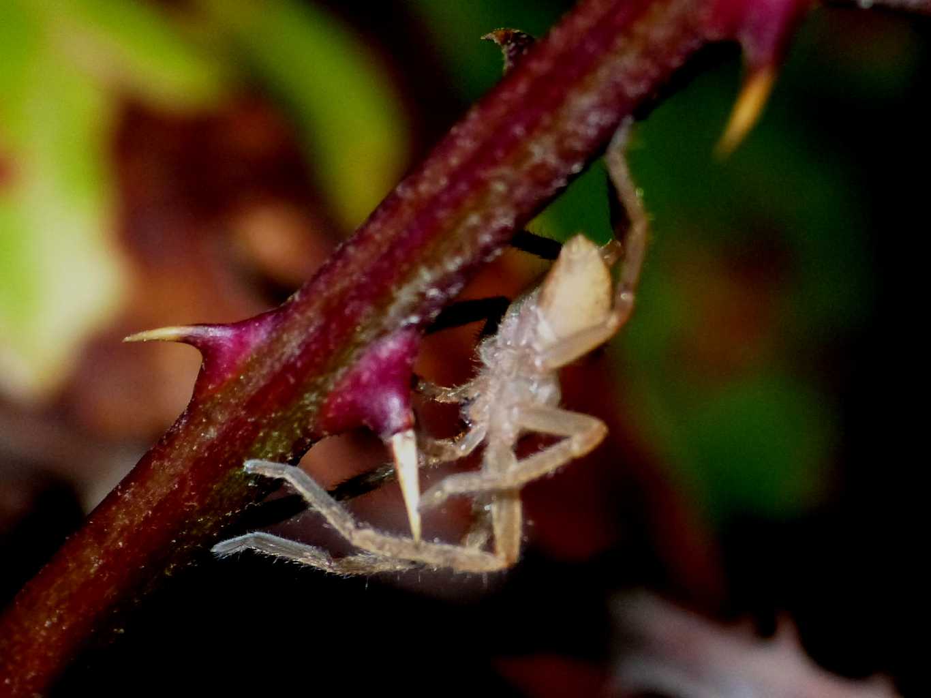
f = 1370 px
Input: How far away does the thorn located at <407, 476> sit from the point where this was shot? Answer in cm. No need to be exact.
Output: roughly 4cm
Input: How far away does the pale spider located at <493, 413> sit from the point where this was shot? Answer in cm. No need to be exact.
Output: roughly 6cm
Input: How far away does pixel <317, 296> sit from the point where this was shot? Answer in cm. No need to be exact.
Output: roughly 4cm
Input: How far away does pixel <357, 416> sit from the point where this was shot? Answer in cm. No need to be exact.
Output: roughly 4cm
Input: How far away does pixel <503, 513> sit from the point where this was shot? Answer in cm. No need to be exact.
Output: roughly 6cm
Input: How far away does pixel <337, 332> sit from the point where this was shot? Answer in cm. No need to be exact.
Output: roughly 4cm
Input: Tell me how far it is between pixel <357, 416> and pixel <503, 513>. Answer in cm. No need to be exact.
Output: roughly 2cm
